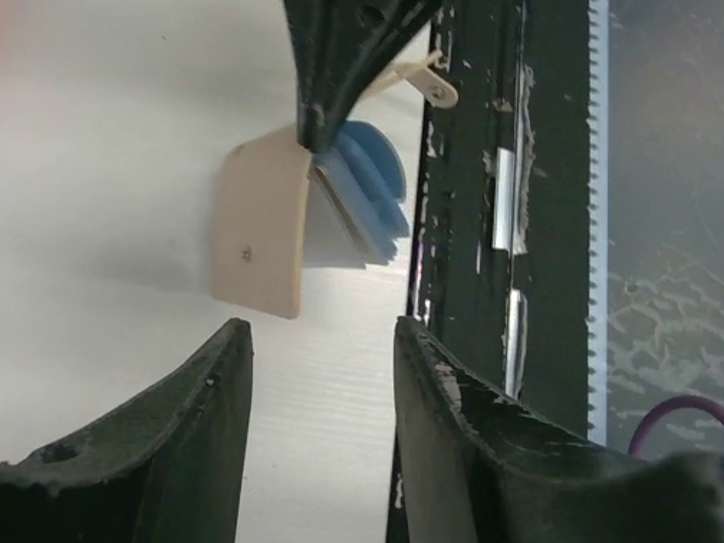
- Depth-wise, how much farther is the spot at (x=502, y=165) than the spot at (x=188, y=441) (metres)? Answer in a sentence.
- Taking the spot at (x=188, y=441) as the reference, the spot at (x=502, y=165) is farther away by 0.333 m.
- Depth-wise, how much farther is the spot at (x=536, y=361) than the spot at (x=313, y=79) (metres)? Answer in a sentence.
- Taking the spot at (x=313, y=79) as the reference, the spot at (x=536, y=361) is farther away by 0.168 m.
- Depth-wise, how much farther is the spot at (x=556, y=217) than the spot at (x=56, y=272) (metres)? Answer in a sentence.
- Taking the spot at (x=56, y=272) as the reference, the spot at (x=556, y=217) is farther away by 0.073 m.
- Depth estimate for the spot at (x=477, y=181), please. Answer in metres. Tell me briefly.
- The camera depth at the spot at (x=477, y=181) is 0.406 m.
